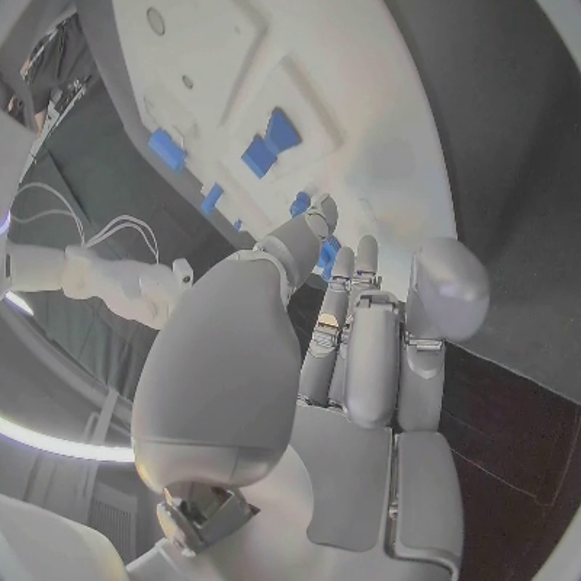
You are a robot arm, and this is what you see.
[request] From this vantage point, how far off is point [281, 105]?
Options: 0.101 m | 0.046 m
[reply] 0.101 m
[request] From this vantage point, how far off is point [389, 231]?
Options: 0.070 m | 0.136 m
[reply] 0.136 m
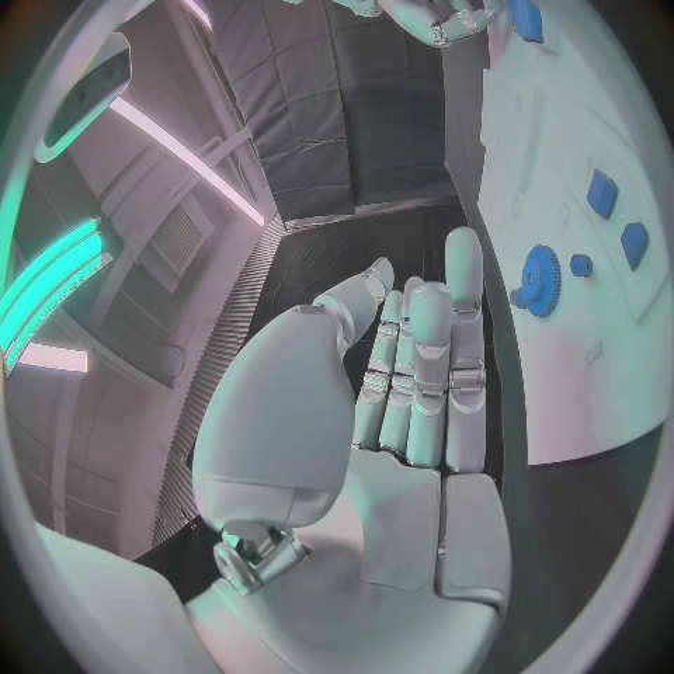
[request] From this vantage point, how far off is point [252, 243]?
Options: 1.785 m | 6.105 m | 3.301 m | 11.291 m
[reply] 1.785 m
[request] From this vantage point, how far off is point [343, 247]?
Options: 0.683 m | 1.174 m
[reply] 1.174 m
